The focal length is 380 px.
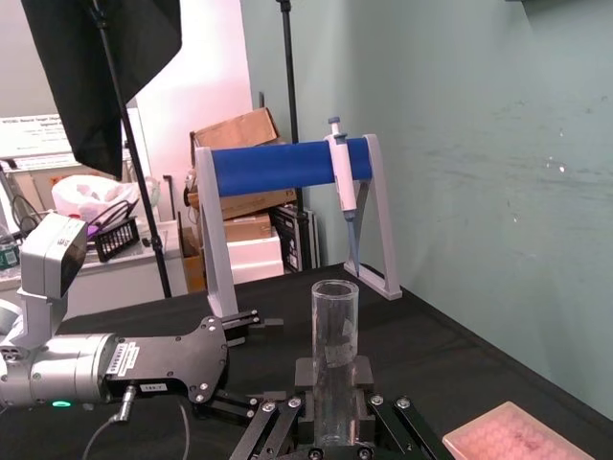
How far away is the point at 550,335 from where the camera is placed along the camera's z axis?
74.2 centimetres

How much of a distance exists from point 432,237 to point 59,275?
0.934m

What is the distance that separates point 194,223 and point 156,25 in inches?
60.39

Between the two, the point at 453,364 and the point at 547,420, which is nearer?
the point at 547,420

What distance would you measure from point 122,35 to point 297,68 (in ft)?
2.768

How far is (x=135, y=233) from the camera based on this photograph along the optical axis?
1282 mm

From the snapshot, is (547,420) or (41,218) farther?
(41,218)

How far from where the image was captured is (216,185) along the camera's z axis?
52.8cm

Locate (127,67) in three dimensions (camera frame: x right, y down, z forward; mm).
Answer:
(-506, -468, 1038)

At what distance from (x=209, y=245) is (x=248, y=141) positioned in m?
1.241

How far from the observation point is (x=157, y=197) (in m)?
1.368

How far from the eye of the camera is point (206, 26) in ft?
7.802

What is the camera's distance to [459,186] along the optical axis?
0.897 m

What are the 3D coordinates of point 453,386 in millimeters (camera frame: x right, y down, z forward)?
(166, 175, 435)

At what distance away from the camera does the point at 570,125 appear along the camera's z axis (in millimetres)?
629

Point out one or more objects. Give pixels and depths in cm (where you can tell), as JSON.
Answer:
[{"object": "pipette stand", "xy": [278, 168], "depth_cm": 57.3}, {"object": "tube", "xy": [334, 363]}]

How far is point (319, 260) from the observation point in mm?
1822
